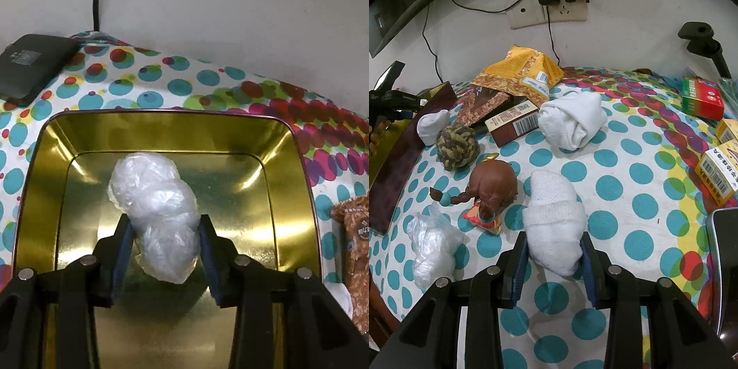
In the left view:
How much jaw opening does the crumpled plastic bag seen at (155,201) require?
Answer: 3.8 cm wide.
Give the 3D distance separating the gold tin seen at (46,166) and the crumpled plastic bag seen at (155,201).
Answer: Close to 6.9 cm.
